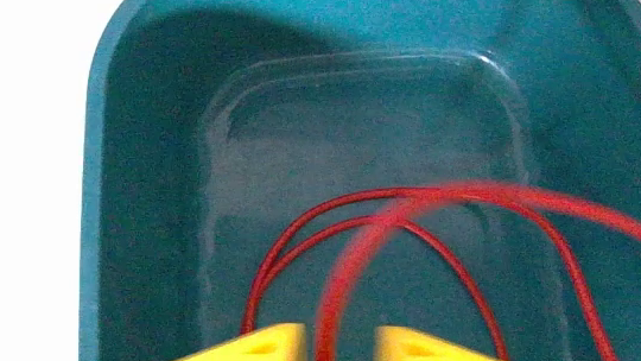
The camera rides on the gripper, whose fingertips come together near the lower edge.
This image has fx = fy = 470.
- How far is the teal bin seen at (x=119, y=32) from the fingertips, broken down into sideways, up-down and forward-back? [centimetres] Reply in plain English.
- 6 centimeters to the left, 5 centimeters up and 7 centimeters forward to reach the teal bin seen at (x=119, y=32).
